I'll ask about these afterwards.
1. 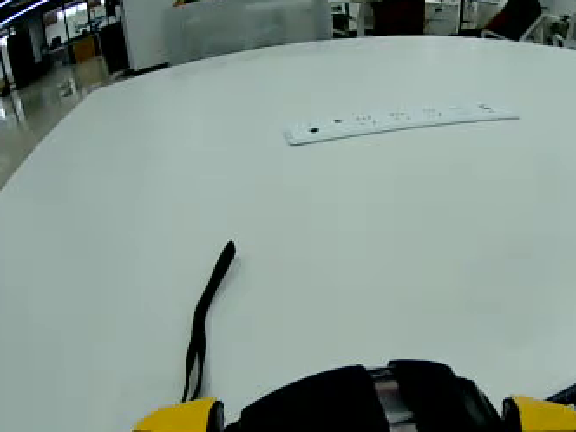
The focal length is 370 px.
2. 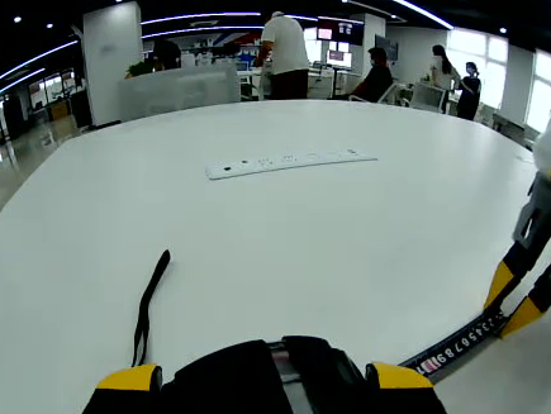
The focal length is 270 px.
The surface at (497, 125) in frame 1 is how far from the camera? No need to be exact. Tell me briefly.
37 centimetres, roughly.
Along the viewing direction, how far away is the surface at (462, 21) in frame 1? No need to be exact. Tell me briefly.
Close to 300 centimetres.
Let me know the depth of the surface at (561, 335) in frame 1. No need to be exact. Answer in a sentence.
That's 15 centimetres.
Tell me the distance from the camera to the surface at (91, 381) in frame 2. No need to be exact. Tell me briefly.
About 12 centimetres.
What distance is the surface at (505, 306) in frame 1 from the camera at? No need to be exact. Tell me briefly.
18 centimetres.
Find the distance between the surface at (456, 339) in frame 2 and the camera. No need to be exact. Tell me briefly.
About 15 centimetres.
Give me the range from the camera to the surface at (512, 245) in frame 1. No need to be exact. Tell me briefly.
About 21 centimetres.
